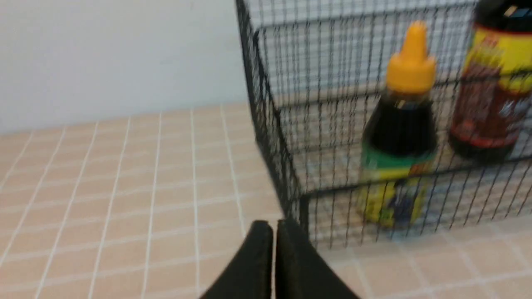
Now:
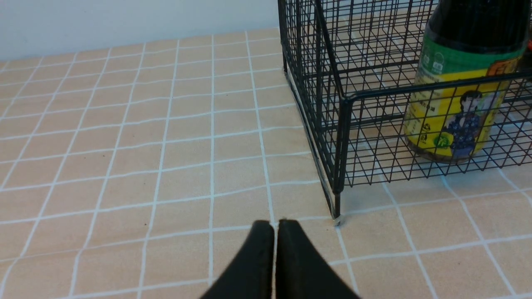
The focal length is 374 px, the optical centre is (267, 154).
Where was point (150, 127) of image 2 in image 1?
[139, 196]
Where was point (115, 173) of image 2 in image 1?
[109, 239]
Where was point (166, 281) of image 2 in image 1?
out of view
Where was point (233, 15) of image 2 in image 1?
[210, 92]
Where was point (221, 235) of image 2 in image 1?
hidden
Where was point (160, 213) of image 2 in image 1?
[152, 277]
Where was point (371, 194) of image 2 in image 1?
[332, 252]
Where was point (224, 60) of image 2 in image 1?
[203, 133]
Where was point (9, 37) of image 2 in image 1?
[3, 114]
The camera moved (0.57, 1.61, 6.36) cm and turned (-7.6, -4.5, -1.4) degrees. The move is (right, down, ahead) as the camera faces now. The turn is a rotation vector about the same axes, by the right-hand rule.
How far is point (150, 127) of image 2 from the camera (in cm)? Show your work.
Same point in image 1: (139, 196)
Lens distortion: small
Without the rotation = (139, 196) rotated by (7.6, 4.5, 1.4) degrees = (171, 143)
Shift in x = 171 - 150 = 21 px
Pixels from centre = 171 - 267 = -96 px
Depth = (focal length · move right - pixels from centre · move ahead) / shift = (374 · 0.57 - (-96) · 6.36) / 21 = (213.18 - (-610.56)) / 21 = 823.74 / 21 = 39.2 cm
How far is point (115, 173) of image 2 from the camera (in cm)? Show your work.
Same point in image 1: (109, 239)
Lens distortion: small
Without the rotation = (109, 239) rotated by (7.6, 4.5, 1.4) degrees = (144, 183)
Shift in x = 144 - 115 = 29 px
Pixels from centre = 144 - 267 = -123 px
Depth = (focal length · move right - pixels from centre · move ahead) / shift = (374 · 0.57 - (-123) · 6.36) / 29 = (213.18 - (-782.28)) / 29 = 995.46 / 29 = 34.3 cm
